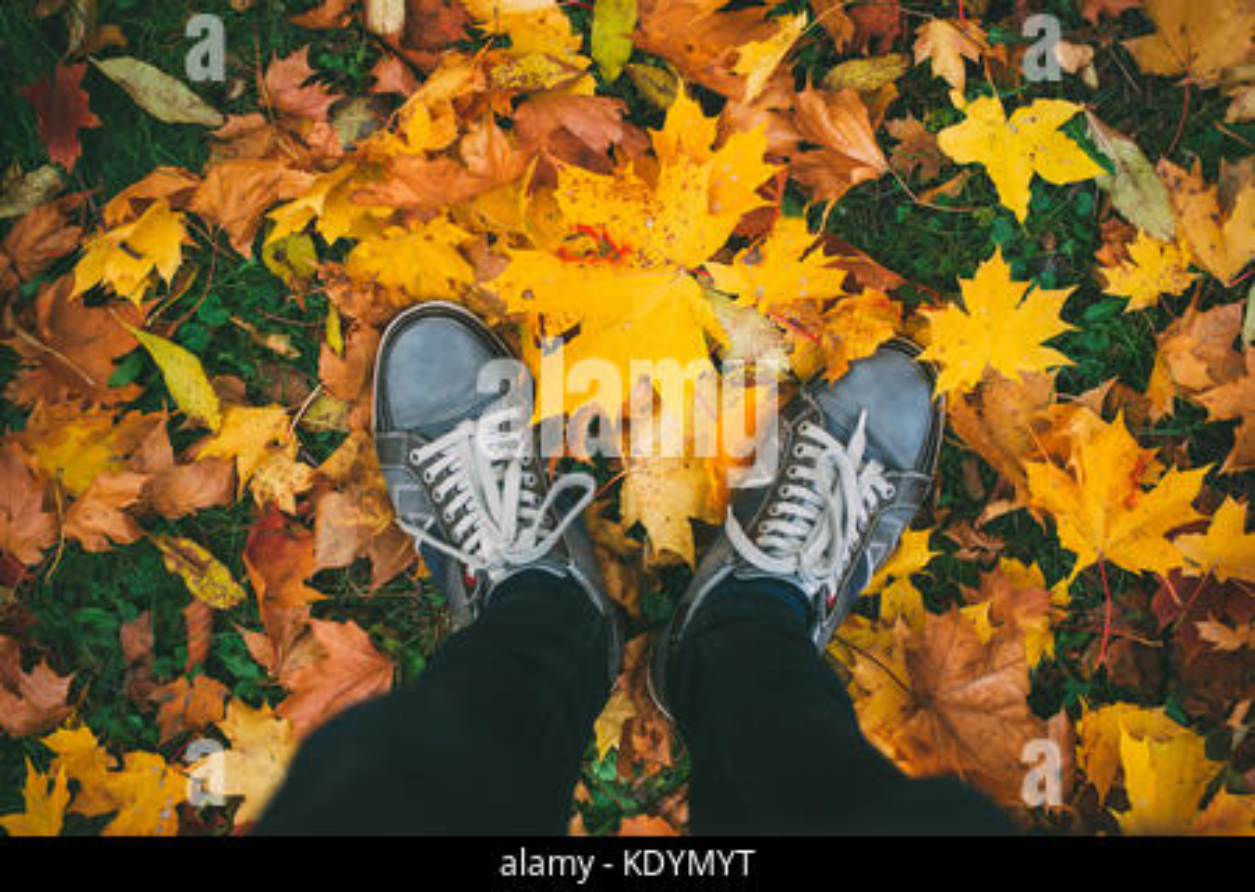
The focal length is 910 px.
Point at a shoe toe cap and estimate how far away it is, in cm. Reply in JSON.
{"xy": [433, 374], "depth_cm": 60.7}
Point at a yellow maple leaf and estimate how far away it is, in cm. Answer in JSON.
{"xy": [637, 255], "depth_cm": 51.9}
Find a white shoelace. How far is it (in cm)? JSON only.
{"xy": [492, 494], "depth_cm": 60.8}
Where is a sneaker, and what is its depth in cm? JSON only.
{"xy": [826, 494], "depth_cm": 60.2}
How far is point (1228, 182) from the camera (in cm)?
57.3
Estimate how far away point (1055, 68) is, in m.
0.580
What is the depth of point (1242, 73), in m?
0.563
